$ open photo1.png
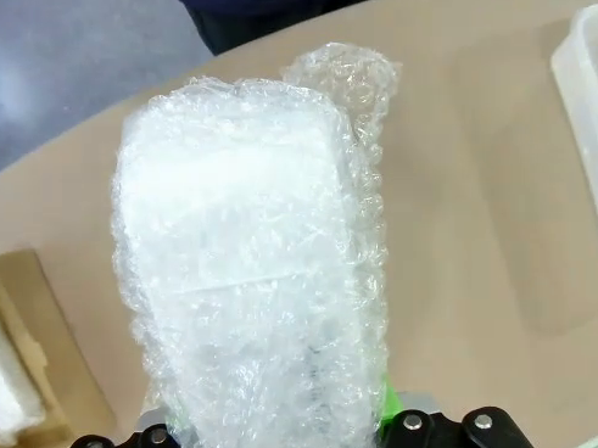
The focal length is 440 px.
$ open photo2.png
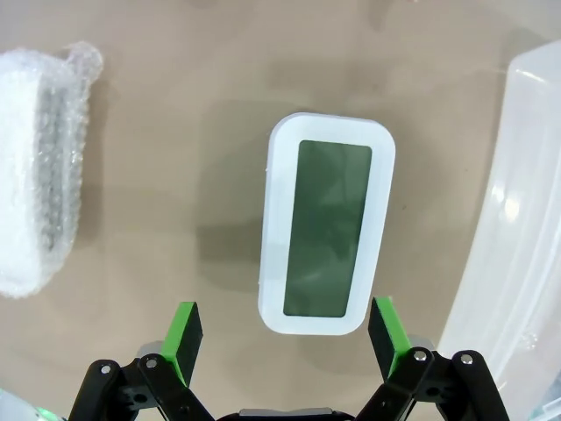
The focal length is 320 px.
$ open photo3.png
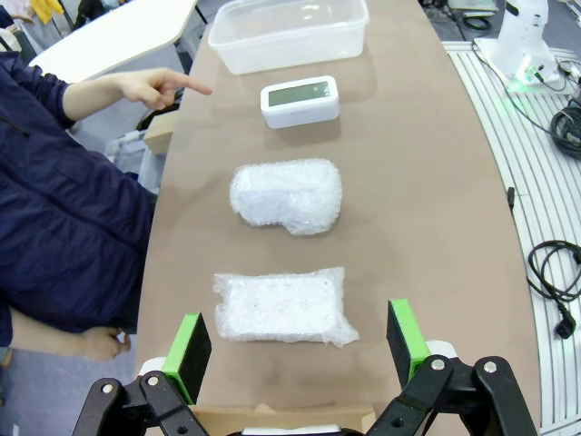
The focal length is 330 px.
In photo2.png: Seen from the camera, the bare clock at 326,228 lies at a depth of 18 cm.
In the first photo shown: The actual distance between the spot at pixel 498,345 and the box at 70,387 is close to 49 cm.
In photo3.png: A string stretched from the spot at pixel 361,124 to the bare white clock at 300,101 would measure 12 cm.
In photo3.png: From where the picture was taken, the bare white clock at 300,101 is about 54 cm away.
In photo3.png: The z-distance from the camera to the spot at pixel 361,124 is 55 cm.
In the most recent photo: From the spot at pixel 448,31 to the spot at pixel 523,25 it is 178 cm.
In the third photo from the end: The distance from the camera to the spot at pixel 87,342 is 48 cm.
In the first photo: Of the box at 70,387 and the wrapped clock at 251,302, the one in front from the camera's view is the wrapped clock.
